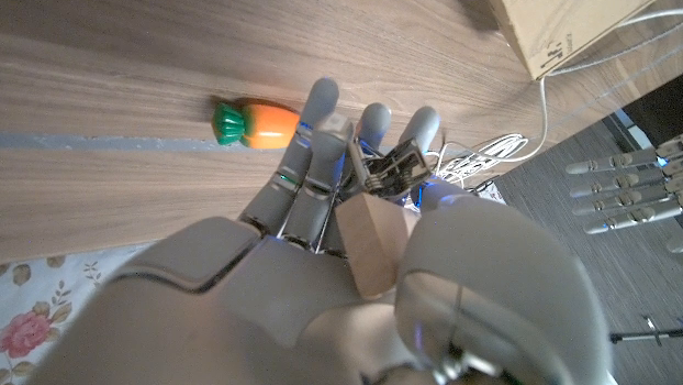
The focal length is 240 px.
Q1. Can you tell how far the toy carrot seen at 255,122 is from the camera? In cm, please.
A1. About 21.5 centimetres.

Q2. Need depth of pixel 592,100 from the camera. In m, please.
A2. About 0.510 metres.

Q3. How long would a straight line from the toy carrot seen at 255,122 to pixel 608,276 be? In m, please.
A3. About 2.170 metres.

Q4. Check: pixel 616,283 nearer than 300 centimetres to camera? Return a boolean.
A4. True

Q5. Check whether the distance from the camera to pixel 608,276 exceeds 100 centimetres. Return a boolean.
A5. True

